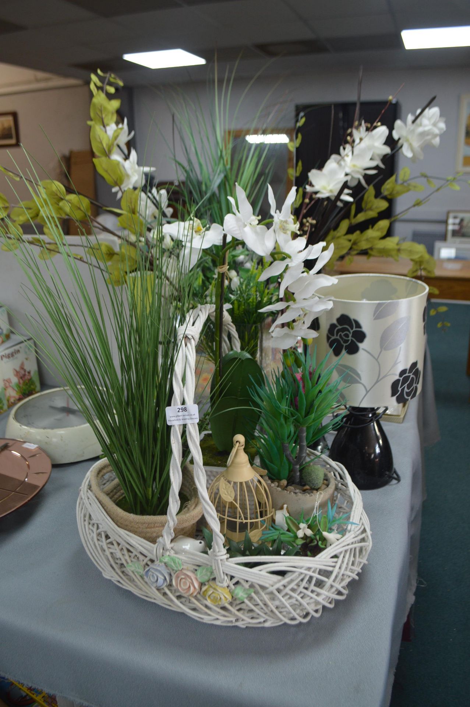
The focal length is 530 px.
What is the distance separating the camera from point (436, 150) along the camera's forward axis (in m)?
5.79

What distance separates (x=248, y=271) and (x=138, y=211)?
348mm

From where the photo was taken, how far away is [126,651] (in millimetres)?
617

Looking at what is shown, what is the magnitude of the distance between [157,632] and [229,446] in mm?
302

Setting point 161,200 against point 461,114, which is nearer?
point 161,200

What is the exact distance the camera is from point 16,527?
2.80ft

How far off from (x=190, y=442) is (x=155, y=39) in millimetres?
4727

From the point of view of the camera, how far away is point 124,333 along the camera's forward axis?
2.11 feet

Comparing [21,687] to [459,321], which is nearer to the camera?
[21,687]

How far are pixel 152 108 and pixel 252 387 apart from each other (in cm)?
665

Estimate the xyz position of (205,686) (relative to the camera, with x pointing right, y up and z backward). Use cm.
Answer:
(-3, -36, -57)

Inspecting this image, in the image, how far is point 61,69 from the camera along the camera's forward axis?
5195 mm

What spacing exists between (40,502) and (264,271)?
57 centimetres

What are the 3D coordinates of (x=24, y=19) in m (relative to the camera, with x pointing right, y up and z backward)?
(-1.50, 2.38, -3.81)

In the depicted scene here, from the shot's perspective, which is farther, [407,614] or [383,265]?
[383,265]

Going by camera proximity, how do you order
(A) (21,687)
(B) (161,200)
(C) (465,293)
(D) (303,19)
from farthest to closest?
(D) (303,19) → (C) (465,293) → (A) (21,687) → (B) (161,200)

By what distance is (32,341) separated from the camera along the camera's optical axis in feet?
4.52

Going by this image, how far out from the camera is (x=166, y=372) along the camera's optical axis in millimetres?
668

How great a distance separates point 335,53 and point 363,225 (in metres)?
1.65

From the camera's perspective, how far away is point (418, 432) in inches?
50.9

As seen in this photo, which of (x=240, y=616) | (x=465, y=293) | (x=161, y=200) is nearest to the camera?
(x=240, y=616)

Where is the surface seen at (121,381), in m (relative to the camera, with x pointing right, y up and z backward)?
(-0.14, -0.04, -0.67)

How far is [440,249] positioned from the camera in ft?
17.2
